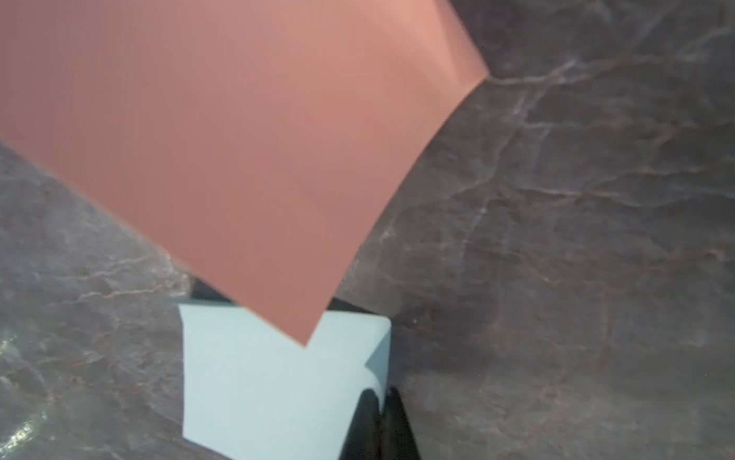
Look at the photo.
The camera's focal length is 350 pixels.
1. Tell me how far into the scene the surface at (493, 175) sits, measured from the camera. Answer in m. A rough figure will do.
About 0.08 m.
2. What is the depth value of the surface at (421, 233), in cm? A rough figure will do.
It's roughly 9 cm from the lens.
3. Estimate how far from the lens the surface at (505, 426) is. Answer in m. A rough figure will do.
0.11 m, roughly.
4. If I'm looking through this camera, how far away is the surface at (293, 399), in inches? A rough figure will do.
5 in.
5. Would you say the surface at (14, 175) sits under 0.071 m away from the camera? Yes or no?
no
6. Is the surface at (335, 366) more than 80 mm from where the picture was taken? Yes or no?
yes
